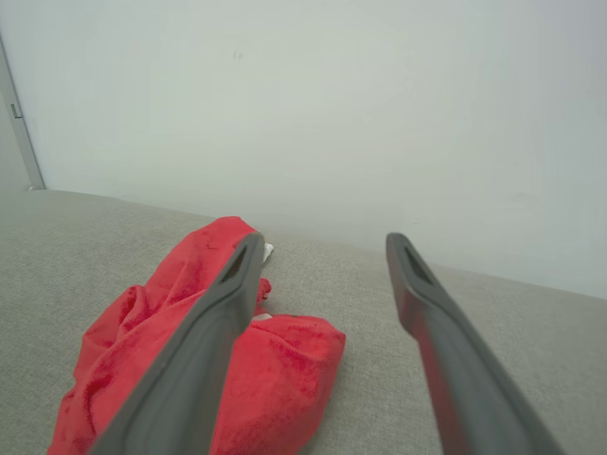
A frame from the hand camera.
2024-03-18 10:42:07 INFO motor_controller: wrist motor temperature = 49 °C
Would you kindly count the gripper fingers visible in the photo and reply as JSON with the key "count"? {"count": 2}
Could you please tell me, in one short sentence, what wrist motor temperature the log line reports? The wrist motor temperature is 49 °C.
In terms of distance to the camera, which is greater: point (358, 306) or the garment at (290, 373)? point (358, 306)
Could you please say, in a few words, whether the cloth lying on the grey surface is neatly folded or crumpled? It is crumpled.
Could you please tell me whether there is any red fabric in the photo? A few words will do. Yes, there is.
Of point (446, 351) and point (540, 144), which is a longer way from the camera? point (540, 144)
